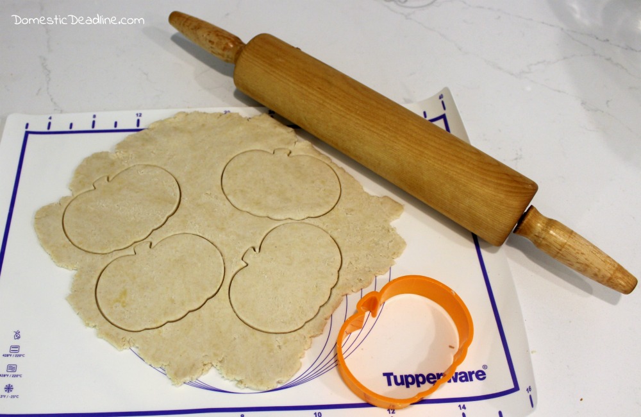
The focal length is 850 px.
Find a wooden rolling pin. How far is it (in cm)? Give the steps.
Location: (400, 146)
Endpoints: (172, 15), (634, 284)
Size in the image = √((634 − 172)² + (284 − 15)²) = 535 px
True size ≈ 41.4 cm
Depth = focal length × true size / size in the image = 850 × 41.4 / 535 = 65.8 cm
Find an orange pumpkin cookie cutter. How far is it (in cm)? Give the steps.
Location: (374, 307)
Endpoints: (348, 385), (452, 290)
Size in the image = √((452 − 348)² + (385 − 290)²) = 141 px
True size ≈ 10.2 cm
Depth = focal length × true size / size in the image = 850 × 10.2 / 141 = 61.5 cm
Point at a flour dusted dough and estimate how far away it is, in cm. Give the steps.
Location: (217, 246)
Endpoints: (40, 240), (402, 248)
Size in the image = √((402 − 40)² + (248 − 240)²) = 362 px
True size ≈ 27.7 cm
Depth = focal length × true size / size in the image = 850 × 27.7 / 362 = 65.0 cm
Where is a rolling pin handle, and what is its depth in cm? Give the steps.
Location: (574, 251)
Endpoints: (522, 217), (633, 288)
Size in the image = √((633 − 522)² + (288 − 217)²) = 132 px
True size ≈ 9.7 cm
Depth = focal length × true size / size in the image = 850 × 9.7 / 132 = 62.5 cm
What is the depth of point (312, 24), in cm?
83.3
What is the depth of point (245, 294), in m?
0.63
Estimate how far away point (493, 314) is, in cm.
63.7
